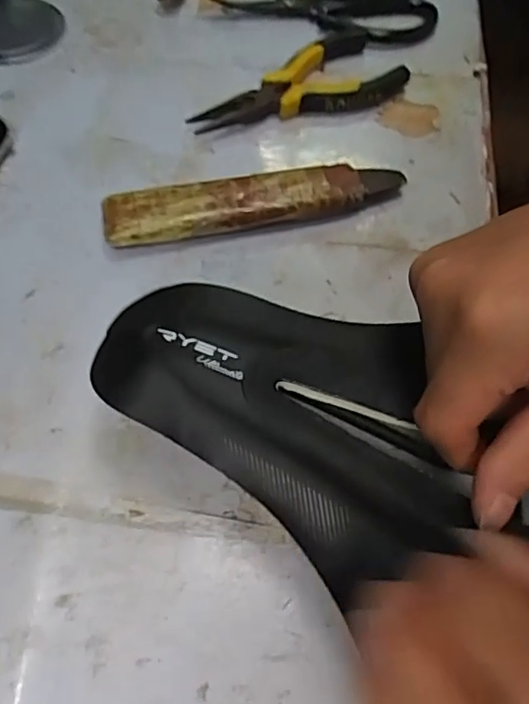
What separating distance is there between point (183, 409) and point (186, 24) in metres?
0.377

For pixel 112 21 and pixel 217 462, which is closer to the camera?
pixel 217 462

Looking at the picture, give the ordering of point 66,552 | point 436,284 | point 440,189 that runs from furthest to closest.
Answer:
point 440,189, point 66,552, point 436,284

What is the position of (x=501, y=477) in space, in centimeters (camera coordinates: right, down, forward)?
(8.7, 4.6, 21.5)

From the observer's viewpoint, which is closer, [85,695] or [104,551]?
[85,695]

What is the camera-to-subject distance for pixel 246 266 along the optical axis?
349 millimetres

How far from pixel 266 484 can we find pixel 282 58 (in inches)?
14.19

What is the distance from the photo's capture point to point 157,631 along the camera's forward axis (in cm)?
24.6

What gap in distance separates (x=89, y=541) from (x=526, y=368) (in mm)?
200

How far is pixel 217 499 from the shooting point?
0.276 metres

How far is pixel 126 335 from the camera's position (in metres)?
0.260

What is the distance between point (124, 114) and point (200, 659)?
1.147 ft

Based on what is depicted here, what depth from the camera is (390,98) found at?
0.426 m

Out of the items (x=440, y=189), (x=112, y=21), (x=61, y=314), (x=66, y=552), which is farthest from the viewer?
(x=112, y=21)

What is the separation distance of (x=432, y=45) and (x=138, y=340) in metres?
0.366

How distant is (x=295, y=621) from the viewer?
25.2 cm

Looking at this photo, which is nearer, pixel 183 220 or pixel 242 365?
pixel 242 365

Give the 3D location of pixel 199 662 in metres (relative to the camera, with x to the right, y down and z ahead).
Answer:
(-0.028, 0.132, 0.242)

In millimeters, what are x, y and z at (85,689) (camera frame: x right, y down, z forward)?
(-75, 141, 234)

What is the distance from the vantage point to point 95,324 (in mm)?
320

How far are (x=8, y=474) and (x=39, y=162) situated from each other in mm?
220

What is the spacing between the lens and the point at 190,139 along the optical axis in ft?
1.283

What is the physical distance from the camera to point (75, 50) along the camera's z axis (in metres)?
0.449
